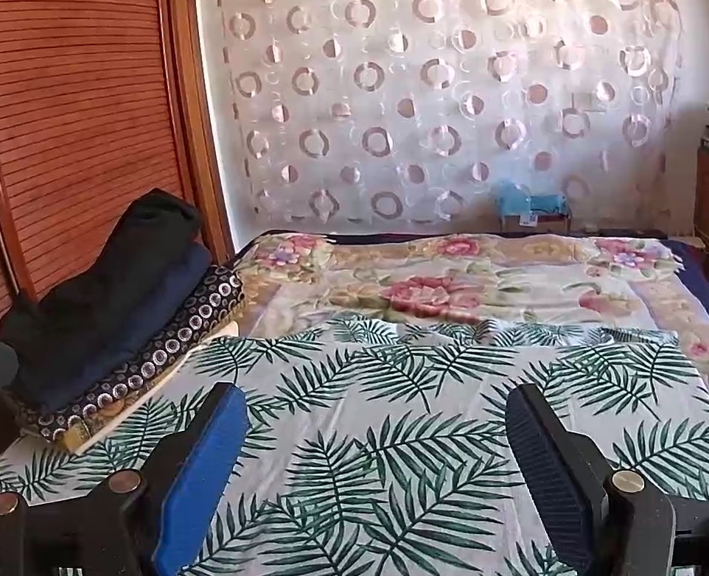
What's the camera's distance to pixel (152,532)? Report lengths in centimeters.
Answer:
7.2 centimeters
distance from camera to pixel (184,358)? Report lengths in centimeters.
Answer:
46.7 centimeters
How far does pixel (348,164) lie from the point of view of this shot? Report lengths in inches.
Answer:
83.1 inches
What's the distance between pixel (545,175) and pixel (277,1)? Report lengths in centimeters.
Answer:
149.7 centimeters
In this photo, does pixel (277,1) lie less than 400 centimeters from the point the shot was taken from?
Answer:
Yep
